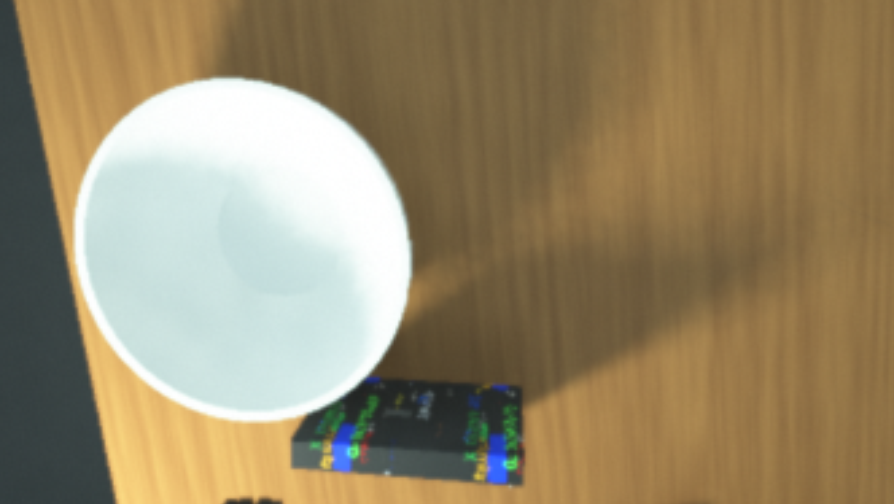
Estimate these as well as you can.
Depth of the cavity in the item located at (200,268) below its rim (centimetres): 7
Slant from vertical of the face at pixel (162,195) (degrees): 44
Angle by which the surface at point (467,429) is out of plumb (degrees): 0
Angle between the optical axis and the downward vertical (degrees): 14
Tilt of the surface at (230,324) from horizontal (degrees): 41
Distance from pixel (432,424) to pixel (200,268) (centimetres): 18
